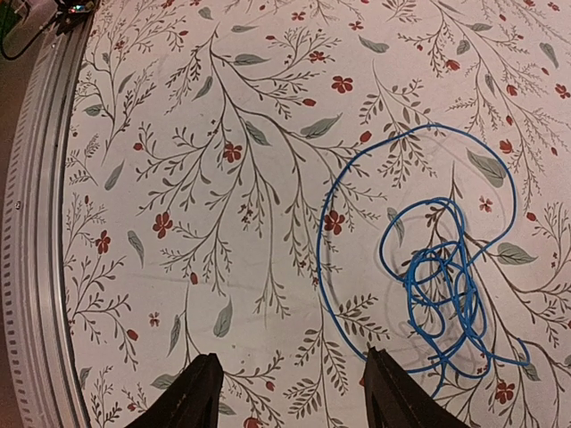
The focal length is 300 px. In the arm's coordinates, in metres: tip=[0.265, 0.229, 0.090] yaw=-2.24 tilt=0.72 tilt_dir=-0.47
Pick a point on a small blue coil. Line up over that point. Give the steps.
Small blue coil: pixel (468, 309)
Going straight down, the gripper lands at: (314, 334)
Error right in the image ≈ 0.096 m
Error up in the image ≈ 0.007 m
Image right, in the arm's axes = (cos(yaw), sin(yaw)) = (cos(-2.24), sin(-2.24)) = (-0.620, -0.784)
Image up, in the arm's axes = (-sin(yaw), cos(yaw)) = (0.784, -0.620)
Move = error right × image right + error up × image up = 0.096 × (-0.620, -0.784) + 0.007 × (0.784, -0.620) = (-0.054, -0.080) m
Target = tip + move = (0.265, 0.229) + (-0.054, -0.080) = (0.211, 0.149) m
Length of the move = √((-0.054)² + (-0.080)²) = 0.097 m
Lined up before the move (within 0.02 m)? 0.097 ≥ 0.02, so no
